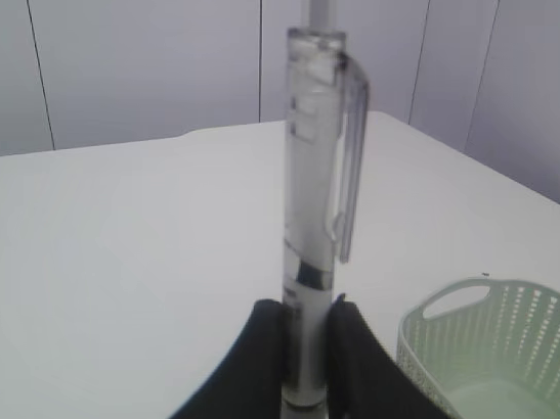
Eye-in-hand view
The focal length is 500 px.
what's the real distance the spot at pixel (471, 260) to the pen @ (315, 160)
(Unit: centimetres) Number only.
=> 52.9
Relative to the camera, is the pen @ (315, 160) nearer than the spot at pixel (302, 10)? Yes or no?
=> yes
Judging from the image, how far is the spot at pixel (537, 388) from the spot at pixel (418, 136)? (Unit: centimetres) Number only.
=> 59.7
